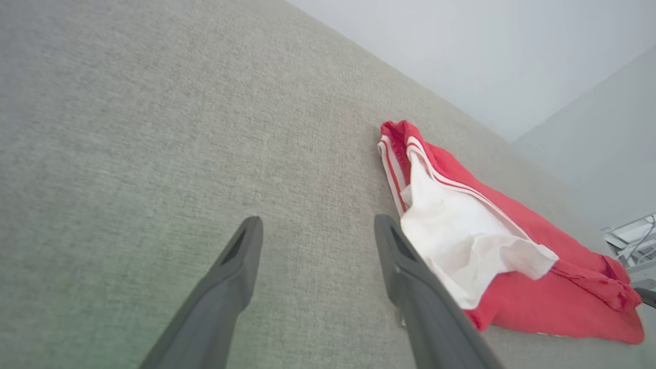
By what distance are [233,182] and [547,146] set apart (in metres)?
0.905

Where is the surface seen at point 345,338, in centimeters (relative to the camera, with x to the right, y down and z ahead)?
(0.9, 8.3, 15.3)

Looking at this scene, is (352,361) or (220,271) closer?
(220,271)

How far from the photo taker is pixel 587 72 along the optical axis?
0.605 m

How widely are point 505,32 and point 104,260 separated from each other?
0.694 m

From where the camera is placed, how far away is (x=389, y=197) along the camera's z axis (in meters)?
0.219

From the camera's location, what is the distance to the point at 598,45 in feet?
1.808

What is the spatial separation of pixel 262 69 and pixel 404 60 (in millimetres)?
449

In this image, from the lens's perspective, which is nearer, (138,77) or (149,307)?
(149,307)

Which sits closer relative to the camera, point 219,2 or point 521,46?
point 219,2

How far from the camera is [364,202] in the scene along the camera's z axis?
202 millimetres

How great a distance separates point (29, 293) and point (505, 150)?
1.736 ft

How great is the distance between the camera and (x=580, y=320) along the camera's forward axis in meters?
0.286

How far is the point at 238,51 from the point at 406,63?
46.0 centimetres

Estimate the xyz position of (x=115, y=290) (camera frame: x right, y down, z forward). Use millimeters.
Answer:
(-85, 42, 109)

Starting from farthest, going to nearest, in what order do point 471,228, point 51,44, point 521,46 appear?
point 521,46
point 471,228
point 51,44

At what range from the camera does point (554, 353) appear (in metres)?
0.251

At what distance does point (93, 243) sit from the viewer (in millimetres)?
111

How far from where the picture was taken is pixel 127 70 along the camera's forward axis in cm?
15.8

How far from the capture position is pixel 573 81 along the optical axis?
62.3 centimetres

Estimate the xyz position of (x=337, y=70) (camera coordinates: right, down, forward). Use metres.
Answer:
(0.010, -0.116, 0.281)

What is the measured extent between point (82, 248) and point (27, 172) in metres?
0.042

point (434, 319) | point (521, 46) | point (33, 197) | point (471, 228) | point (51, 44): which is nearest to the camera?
point (434, 319)
